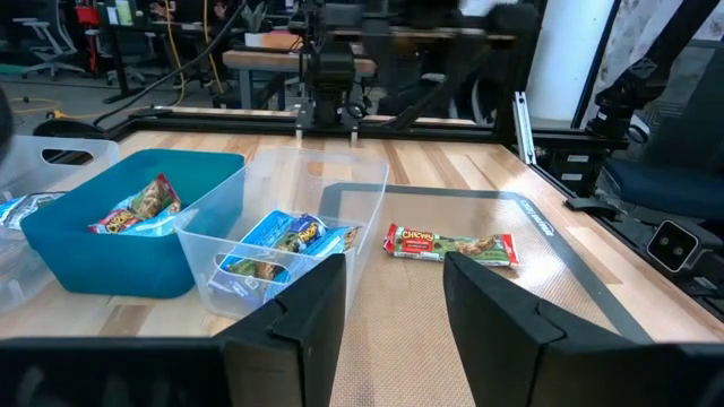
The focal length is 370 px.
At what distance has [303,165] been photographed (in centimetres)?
59.3

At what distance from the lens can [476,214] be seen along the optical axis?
48.7 cm

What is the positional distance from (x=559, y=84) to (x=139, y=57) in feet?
13.05

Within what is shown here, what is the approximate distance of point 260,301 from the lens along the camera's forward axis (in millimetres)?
283

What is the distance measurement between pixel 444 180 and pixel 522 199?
11.9 centimetres

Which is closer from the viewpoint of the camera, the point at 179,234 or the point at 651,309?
the point at 179,234

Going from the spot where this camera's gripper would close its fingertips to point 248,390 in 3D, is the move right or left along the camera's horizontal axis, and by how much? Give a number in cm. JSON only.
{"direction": "left", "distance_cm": 2.3}

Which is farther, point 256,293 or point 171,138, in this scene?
point 171,138

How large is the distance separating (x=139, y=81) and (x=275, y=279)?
13.481 feet

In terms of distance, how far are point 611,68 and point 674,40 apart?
2784 mm

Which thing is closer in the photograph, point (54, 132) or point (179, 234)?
point (179, 234)

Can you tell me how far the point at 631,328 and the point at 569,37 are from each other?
147.31 inches

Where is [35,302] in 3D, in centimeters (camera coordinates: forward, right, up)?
(29.3, -26.7, -7.7)

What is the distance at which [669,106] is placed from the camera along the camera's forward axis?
68.54 inches

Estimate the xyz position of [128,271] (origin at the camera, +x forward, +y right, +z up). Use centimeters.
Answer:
(28.9, -18.8, -5.2)

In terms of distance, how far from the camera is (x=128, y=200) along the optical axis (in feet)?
1.26

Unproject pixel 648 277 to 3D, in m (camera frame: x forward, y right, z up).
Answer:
(0.385, 0.302, -0.075)

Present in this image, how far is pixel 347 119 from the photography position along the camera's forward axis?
0.73m

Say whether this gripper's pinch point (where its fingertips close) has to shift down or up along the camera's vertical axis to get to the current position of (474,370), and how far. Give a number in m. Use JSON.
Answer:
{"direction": "down", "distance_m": 0.019}

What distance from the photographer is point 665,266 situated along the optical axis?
38.5 centimetres

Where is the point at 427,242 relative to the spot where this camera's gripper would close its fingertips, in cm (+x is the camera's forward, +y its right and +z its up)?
(27.9, 5.6, -1.9)

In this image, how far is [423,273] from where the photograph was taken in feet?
1.21

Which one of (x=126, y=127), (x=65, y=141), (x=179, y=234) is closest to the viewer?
(x=179, y=234)

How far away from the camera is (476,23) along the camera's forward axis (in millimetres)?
326

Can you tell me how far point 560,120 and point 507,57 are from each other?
10.889 feet

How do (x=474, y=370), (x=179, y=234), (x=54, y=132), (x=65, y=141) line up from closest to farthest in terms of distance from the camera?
(x=474, y=370) → (x=179, y=234) → (x=65, y=141) → (x=54, y=132)

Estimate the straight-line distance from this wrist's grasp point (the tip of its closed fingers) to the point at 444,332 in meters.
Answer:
0.21
